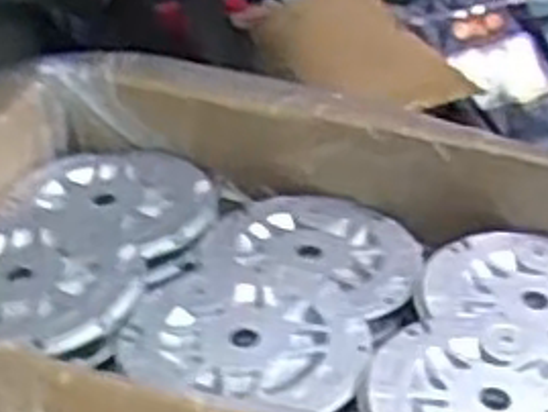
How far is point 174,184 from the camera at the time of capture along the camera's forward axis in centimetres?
80.3

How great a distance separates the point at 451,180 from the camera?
2.472 ft

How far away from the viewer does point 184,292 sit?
70.5cm

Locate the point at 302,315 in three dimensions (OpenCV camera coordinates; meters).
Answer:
(0.016, 0.062, 0.686)

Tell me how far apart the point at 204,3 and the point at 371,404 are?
543 mm

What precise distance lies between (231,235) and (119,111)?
0.131 m

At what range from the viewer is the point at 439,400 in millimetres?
618

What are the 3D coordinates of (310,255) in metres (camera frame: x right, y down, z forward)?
(0.023, 0.031, 0.746)

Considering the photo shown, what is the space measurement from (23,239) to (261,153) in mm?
166

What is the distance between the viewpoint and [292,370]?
653mm

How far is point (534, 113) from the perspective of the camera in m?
1.088

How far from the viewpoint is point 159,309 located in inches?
27.34

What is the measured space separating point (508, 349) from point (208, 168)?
0.878 ft

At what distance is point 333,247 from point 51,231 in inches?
6.78

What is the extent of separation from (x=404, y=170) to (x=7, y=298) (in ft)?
0.840

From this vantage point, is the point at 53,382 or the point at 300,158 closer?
the point at 53,382

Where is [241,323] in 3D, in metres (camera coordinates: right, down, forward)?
(-0.018, 0.067, 0.685)

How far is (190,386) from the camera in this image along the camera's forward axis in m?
0.645

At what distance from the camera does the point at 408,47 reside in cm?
109.6
